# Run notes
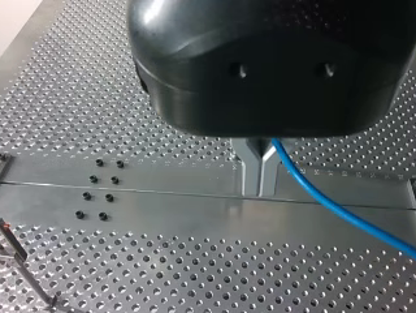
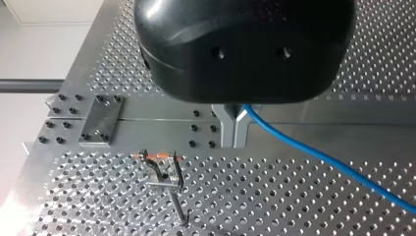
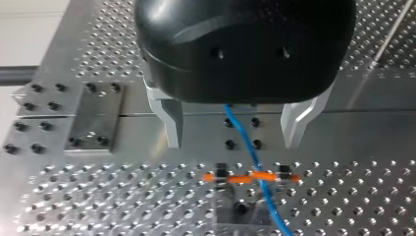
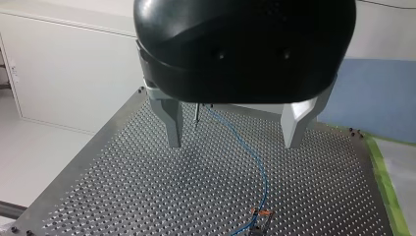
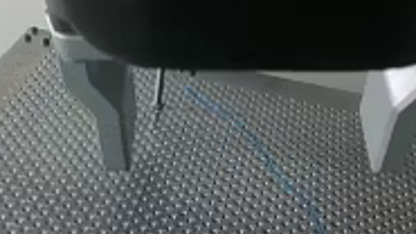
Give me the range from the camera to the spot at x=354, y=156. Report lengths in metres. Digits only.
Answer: 0.939
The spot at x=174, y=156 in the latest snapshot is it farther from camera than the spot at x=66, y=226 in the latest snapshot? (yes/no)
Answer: yes
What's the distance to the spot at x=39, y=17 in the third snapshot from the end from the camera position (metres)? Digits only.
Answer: 1.604
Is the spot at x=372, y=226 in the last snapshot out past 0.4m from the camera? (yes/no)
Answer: yes
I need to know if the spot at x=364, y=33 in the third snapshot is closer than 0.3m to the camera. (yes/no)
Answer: no
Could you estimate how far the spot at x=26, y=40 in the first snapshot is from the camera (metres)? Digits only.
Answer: 0.802
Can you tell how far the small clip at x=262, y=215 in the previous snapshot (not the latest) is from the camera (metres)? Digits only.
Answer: 0.676
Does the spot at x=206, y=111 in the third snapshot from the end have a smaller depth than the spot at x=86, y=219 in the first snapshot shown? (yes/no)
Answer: yes
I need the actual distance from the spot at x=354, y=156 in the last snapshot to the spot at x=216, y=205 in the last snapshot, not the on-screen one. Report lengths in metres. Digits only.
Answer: 0.235
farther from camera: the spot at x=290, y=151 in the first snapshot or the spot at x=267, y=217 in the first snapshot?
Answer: spot at x=290, y=151 in the first snapshot
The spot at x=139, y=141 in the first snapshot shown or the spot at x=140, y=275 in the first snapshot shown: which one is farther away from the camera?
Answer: spot at x=139, y=141 in the first snapshot shown
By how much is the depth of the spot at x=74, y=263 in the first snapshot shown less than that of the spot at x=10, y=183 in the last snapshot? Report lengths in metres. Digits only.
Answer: 0.314
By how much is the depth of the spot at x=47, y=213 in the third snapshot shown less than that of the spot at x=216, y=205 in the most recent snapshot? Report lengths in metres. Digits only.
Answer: 0.524
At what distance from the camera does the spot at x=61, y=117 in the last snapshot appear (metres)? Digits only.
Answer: 0.918
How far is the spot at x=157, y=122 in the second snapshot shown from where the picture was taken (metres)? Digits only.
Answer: 0.486
